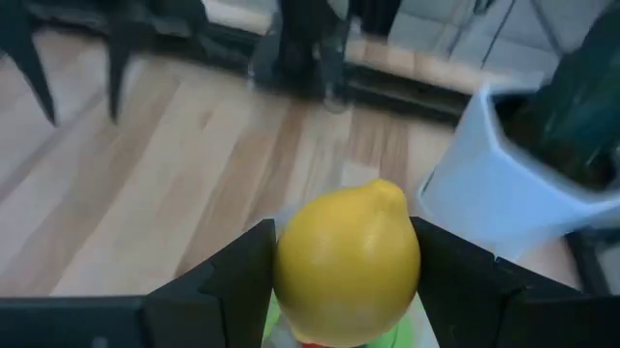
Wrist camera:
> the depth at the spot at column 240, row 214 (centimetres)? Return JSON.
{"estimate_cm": 32.1}
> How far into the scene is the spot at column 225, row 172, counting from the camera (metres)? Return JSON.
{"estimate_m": 0.346}
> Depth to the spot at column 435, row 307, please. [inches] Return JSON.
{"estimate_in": 3.3}
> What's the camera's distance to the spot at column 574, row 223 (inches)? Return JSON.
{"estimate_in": 9.4}
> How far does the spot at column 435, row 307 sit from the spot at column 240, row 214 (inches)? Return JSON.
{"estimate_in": 10.2}
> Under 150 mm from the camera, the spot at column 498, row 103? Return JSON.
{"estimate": false}
